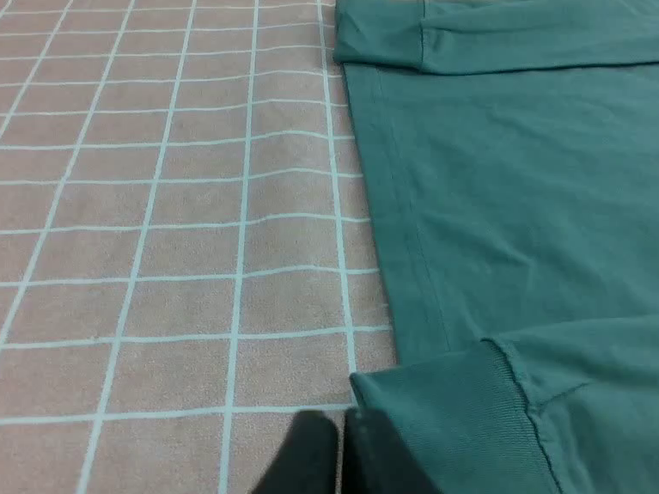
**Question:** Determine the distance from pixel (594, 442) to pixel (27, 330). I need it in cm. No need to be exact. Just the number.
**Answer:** 23

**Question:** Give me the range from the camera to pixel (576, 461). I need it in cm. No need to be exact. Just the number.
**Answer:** 27

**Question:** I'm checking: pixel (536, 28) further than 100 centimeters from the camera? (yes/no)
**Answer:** no

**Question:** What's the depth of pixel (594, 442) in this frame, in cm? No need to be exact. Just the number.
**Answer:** 27

